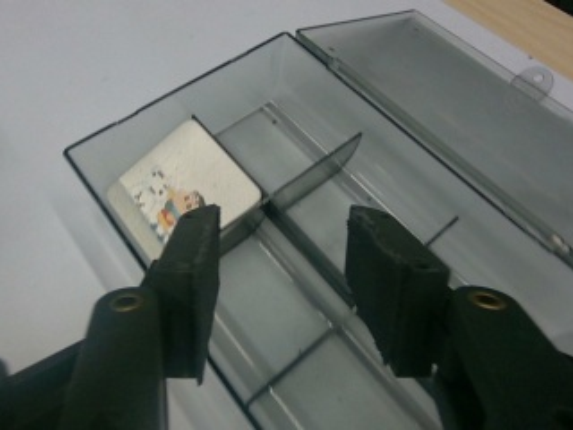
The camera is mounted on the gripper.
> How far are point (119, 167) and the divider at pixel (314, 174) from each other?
92 millimeters
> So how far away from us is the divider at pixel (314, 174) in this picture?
189 millimeters
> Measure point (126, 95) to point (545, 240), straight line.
219 millimeters
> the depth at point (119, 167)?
175 millimeters
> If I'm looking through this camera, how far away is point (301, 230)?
191 millimeters
